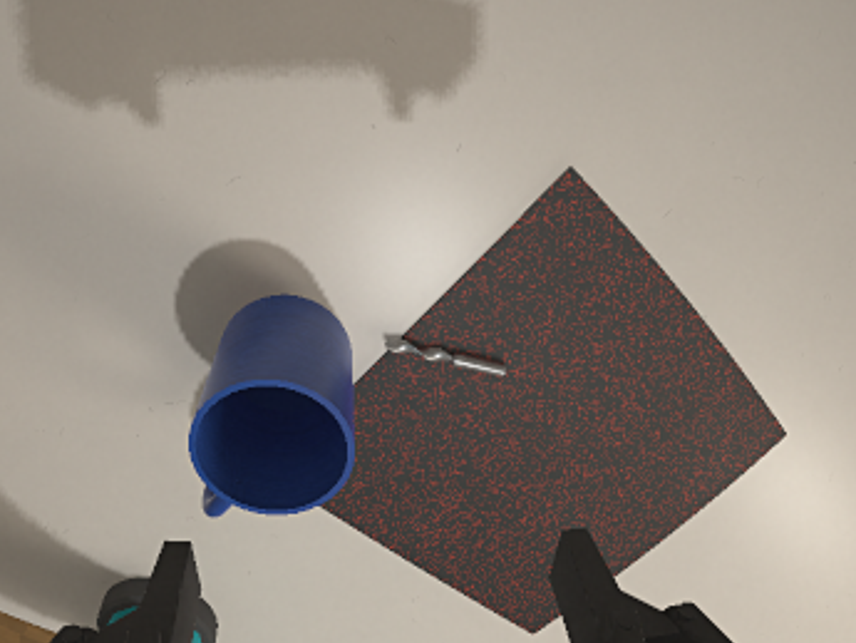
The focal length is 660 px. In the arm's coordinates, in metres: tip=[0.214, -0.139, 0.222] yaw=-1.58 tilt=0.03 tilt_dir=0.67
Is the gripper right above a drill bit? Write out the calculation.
Drill bit: pixel (452, 358)
Going straight down, the gripper lands at: (358, 265)
Offset right in the image ≈ 0.049 m
Offset up in the image ≈ -0.050 m
Image right, in the arm's axes = (cos(yaw), sin(yaw)) = (cos(-1.58), sin(-1.58)) = (-0.009, -1.000)
Image up, in the arm's axes = (-sin(yaw), cos(yaw)) = (1.000, -0.009)
Move = offset right * image right + offset up * image up = 0.049 * (-0.009, -1.000) + (-0.050) * (1.000, -0.009) = (-0.050, -0.049) m
New position = tip + move = (0.214, -0.139) + (-0.050, -0.049) = (0.164, -0.188) m
Distance to move = sqrt((-0.050)^2 + (-0.049)^2) = 0.070 m
Lined up (within 0.02 m)? 0.070 >= 0.02, so no
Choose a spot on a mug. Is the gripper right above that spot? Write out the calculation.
Mug: pixel (269, 425)
Going straight down, the gripper lands at: (358, 265)
Offset right in the image ≈ -0.048 m
Offset up in the image ≈ -0.083 m
Image right, in the arm's axes = (cos(yaw), sin(yaw)) = (cos(-1.58), sin(-1.58)) = (-0.009, -1.000)
Image up, in the arm's axes = (-sin(yaw), cos(yaw)) = (1.000, -0.009)
Move = offset right * image right + offset up * image up = -0.048 * (-0.009, -1.000) + (-0.083) * (1.000, -0.009) = (-0.083, 0.049) m
New position = tip + move = (0.214, -0.139) + (-0.083, 0.049) = (0.131, -0.090) m
Distance to move = sqrt((-0.083)^2 + 0.049^2) = 0.096 m
Lined up (within 0.02 m)? 0.096 >= 0.02, so no
